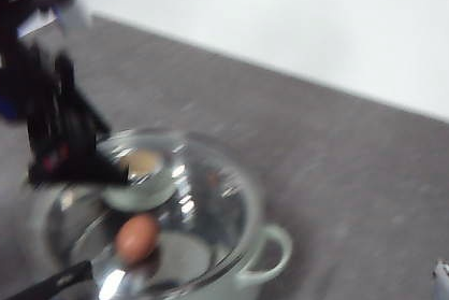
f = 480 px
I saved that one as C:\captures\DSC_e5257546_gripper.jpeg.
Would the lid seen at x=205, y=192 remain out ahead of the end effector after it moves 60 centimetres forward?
no
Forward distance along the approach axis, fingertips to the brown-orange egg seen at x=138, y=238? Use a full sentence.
To be level with the brown-orange egg seen at x=138, y=238, the gripper must still advance 36.5 centimetres.
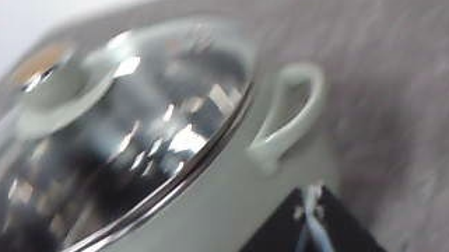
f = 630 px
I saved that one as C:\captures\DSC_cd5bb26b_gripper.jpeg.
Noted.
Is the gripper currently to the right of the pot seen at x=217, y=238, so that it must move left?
yes
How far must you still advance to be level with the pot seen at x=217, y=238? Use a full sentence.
The pot seen at x=217, y=238 lies ahead of the gripper tips, along the gripper axis, by 16.9 centimetres.
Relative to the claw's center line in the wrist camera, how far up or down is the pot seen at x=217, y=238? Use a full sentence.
Aligning the fingers with the pot seen at x=217, y=238, as seen in the wrist camera, takes a vertical move of 12.7 centimetres down.
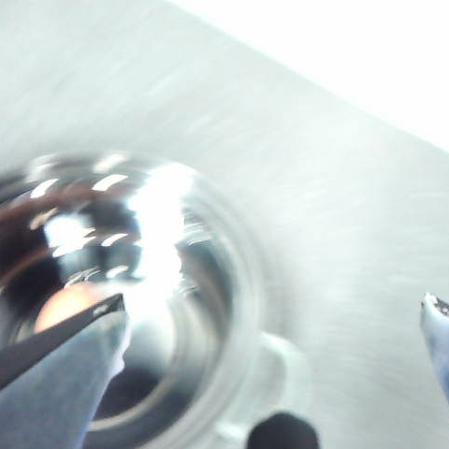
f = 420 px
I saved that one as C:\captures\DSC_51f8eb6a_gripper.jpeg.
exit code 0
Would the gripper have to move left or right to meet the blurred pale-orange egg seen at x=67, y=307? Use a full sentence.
For alignment with the blurred pale-orange egg seen at x=67, y=307, the direction of travel is left.
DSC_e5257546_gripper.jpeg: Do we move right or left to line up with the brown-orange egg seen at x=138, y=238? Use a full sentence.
To center on the brown-orange egg seen at x=138, y=238, the arm must translate left.
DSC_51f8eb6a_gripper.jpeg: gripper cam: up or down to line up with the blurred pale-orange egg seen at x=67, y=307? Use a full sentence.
For the fingers to point right at the blurred pale-orange egg seen at x=67, y=307, the wrist-cam view says move down.
